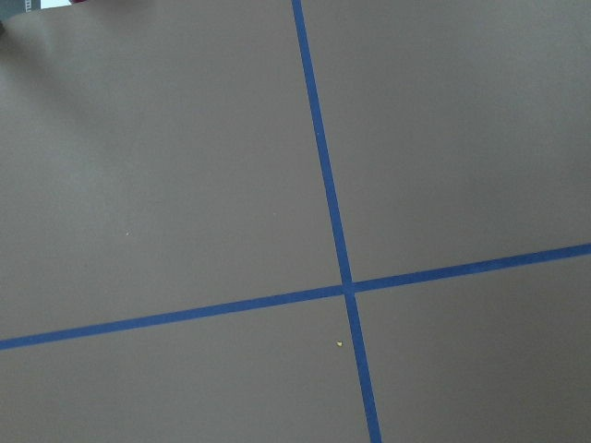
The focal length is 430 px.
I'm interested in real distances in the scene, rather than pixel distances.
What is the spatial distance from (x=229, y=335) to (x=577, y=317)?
31.9 centimetres

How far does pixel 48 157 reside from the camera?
0.486 m

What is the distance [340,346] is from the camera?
405 mm

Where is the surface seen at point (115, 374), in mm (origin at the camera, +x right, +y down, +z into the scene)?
(-179, 150, 427)

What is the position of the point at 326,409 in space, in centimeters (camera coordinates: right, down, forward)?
(2.8, 17.1, 39.5)

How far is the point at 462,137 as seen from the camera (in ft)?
1.407

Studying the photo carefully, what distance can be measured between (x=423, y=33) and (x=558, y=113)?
0.158 metres

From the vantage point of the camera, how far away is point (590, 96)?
1.380ft

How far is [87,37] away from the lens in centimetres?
51.1

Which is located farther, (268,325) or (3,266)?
(3,266)

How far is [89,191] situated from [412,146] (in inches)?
13.72

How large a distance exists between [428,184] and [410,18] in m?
0.186

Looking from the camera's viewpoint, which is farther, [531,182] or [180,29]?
[180,29]

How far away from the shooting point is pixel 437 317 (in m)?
0.398

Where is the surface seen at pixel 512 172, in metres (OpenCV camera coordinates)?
(0.209, -0.050, 0.415)

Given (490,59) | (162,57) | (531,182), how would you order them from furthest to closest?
(162,57)
(490,59)
(531,182)

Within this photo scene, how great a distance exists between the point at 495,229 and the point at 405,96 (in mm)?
161

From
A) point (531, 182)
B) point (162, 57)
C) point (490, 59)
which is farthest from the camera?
point (162, 57)

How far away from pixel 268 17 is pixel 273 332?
1.131ft

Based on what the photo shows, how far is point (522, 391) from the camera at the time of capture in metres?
0.376

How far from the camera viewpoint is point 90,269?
0.453 m

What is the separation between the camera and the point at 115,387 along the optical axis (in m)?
0.425

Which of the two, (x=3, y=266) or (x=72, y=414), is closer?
(x=72, y=414)
